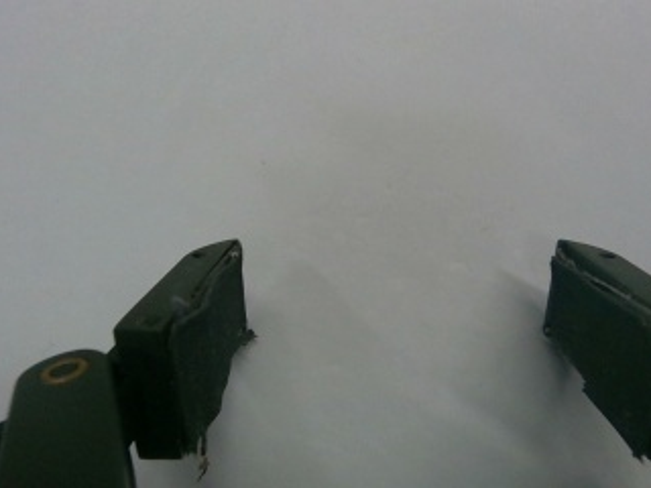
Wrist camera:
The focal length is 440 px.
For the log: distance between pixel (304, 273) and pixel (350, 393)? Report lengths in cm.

around 3.2 cm

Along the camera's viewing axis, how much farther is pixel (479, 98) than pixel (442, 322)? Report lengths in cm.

around 3.3 cm

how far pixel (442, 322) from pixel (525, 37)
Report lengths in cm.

around 11.2 cm

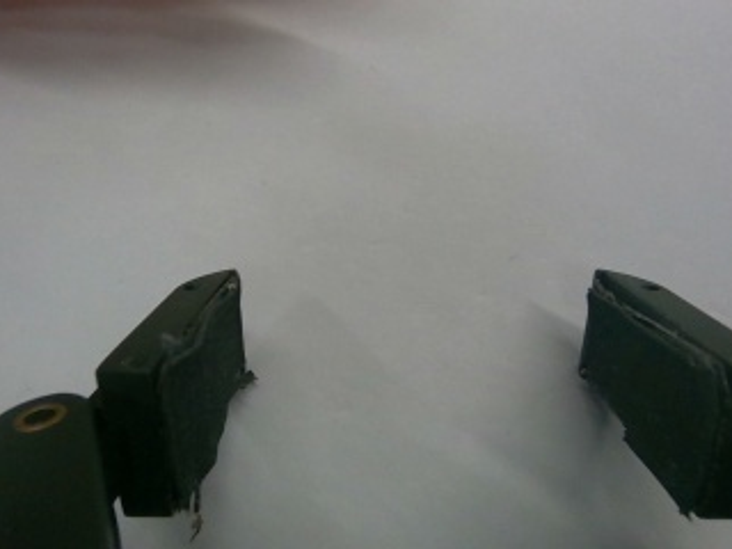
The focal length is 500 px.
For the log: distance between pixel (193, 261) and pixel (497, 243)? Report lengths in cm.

around 7.4 cm

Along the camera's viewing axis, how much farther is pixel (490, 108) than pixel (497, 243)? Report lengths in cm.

around 2.1 cm

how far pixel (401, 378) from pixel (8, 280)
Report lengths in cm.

around 9.7 cm

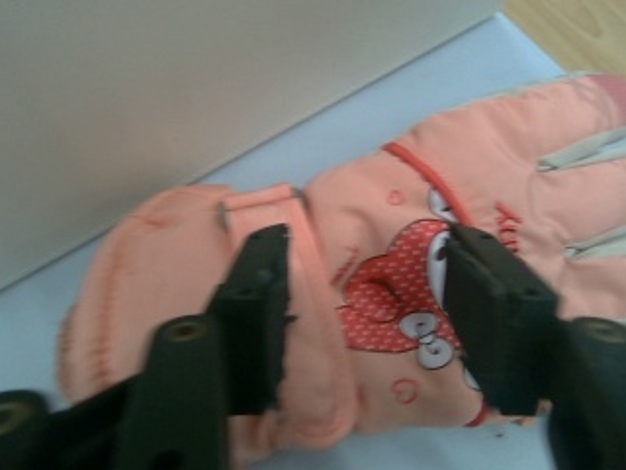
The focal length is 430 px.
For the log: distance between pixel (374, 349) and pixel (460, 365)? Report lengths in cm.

around 2.3 cm

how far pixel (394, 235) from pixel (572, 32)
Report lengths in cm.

around 20.1 cm

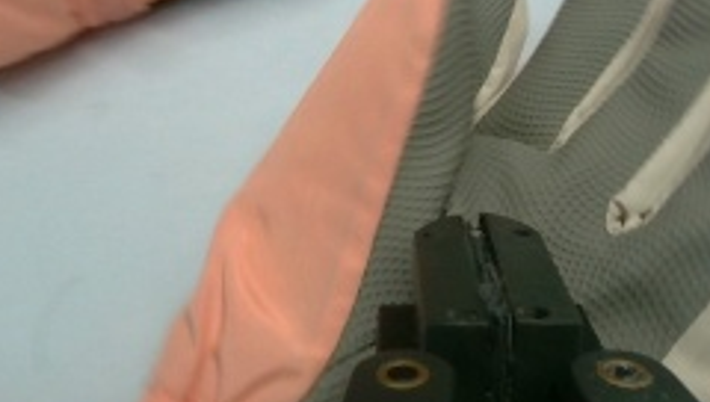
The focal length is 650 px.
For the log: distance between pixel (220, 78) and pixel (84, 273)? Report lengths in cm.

around 7.8 cm

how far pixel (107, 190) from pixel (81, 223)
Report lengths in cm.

around 1.3 cm

